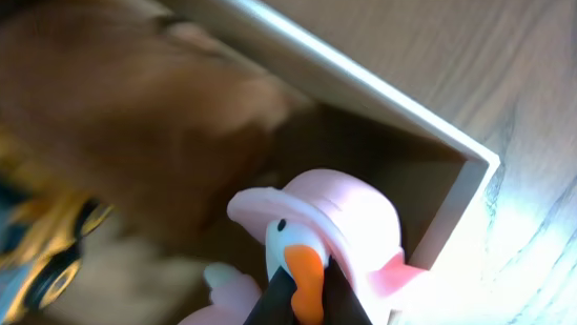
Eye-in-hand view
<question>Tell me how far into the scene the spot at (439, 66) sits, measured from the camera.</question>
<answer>about 19 cm</answer>
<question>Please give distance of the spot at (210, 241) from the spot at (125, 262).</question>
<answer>about 5 cm</answer>
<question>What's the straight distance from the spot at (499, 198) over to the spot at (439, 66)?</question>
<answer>about 9 cm</answer>
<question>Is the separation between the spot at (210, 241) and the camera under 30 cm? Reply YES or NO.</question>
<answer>YES</answer>
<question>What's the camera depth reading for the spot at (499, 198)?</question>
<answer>about 20 cm</answer>
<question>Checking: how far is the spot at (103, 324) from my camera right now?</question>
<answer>about 20 cm</answer>
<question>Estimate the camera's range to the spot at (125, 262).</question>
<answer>about 19 cm</answer>
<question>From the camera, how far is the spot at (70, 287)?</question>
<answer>about 19 cm</answer>
